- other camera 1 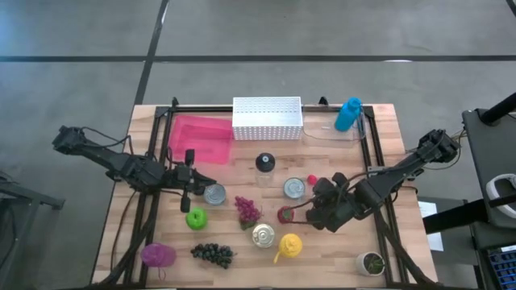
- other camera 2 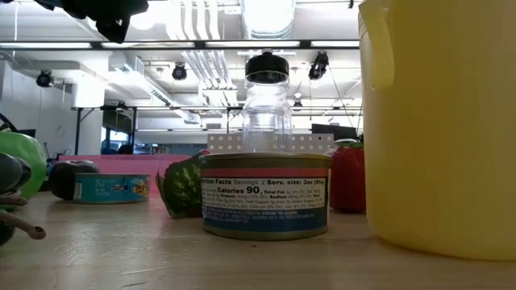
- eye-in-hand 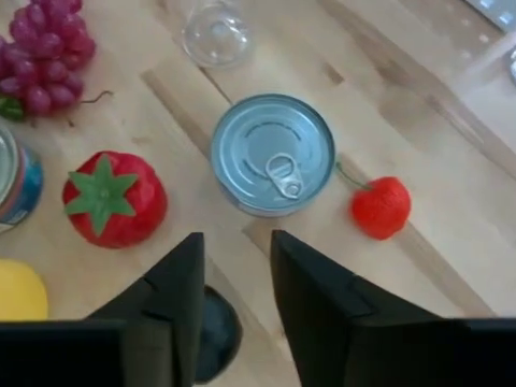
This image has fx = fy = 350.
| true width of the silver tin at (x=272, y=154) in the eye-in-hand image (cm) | 8.5 |
